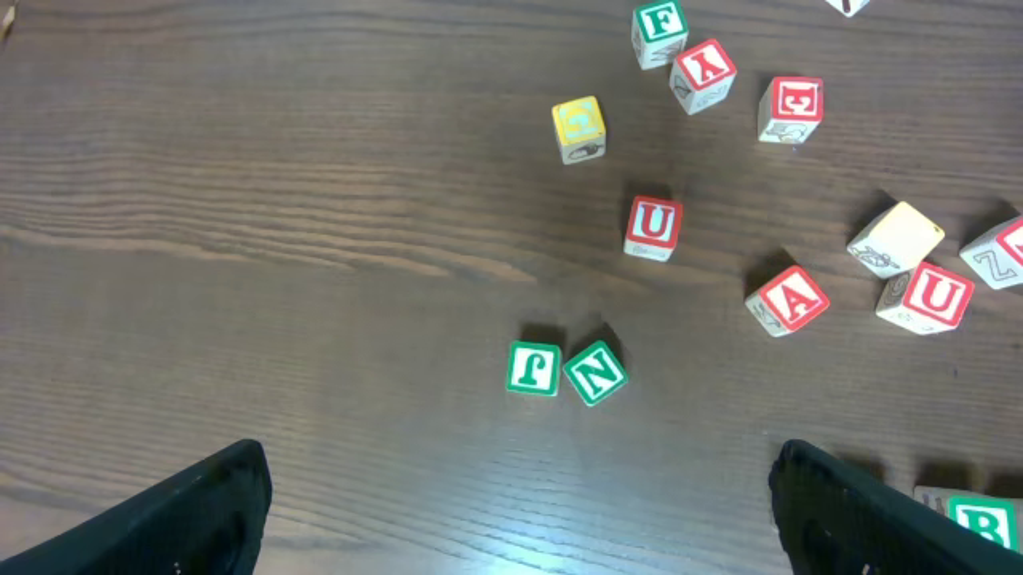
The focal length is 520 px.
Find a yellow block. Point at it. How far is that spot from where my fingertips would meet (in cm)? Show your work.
Where the fingertips would meet: pixel (509, 472), depth ≈ 9.5 cm
Yellow block: pixel (579, 130), depth ≈ 34.2 cm
Ahead = object depth - fingertip depth = 34.2 - 9.5 = 24.7 cm
Right of the fingertips ≈ 4.3 cm
Down from the fingertips ≈ -13.8 cm
Distance = √(ahead² + right² + down²) = √(24.7² + 4.3² + (-13.8)²) = 28.6 cm
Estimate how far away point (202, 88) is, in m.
0.432
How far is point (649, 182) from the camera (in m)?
0.359
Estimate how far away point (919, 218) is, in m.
0.298
